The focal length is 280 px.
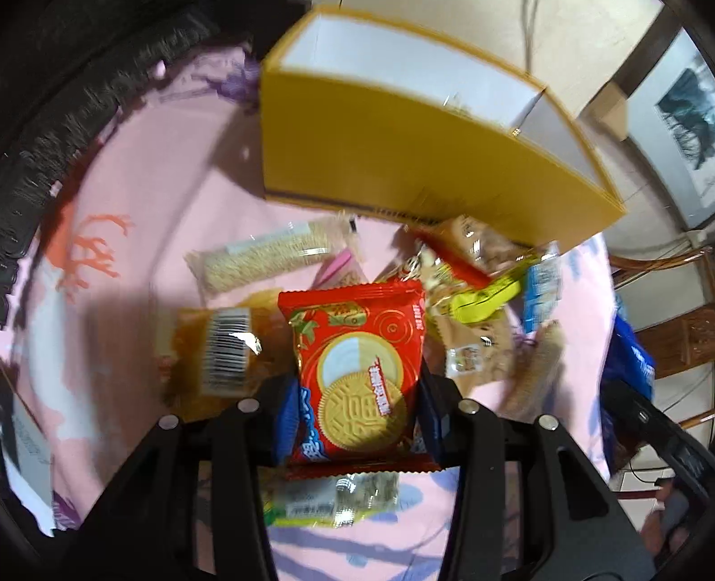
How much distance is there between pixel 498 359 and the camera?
0.181 metres

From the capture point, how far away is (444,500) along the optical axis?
159 millimetres

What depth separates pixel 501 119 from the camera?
1.031 feet

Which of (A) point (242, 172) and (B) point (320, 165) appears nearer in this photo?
(B) point (320, 165)

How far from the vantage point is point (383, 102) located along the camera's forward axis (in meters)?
0.122

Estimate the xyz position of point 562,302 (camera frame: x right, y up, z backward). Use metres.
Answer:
(0.237, -0.016, -0.256)

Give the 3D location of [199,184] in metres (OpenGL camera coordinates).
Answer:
(-0.139, 0.092, -0.202)

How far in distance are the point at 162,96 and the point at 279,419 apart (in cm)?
41.7

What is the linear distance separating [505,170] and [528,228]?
0.279 feet

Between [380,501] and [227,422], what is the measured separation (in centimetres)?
12.3

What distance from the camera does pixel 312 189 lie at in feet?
0.641

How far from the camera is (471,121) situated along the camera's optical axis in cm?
12.6

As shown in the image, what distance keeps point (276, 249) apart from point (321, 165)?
2.52 inches

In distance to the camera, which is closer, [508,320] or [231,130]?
[508,320]

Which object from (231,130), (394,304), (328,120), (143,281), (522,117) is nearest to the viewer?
(394,304)

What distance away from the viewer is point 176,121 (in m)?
0.222

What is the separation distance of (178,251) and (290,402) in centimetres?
16.3

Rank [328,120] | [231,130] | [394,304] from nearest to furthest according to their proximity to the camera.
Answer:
[394,304], [328,120], [231,130]

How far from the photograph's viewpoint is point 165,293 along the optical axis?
0.546 feet

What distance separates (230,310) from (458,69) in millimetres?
373

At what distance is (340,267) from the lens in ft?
0.615

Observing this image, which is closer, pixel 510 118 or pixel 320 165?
pixel 320 165

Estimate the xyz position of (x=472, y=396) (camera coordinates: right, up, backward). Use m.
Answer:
(0.090, -0.084, -0.194)
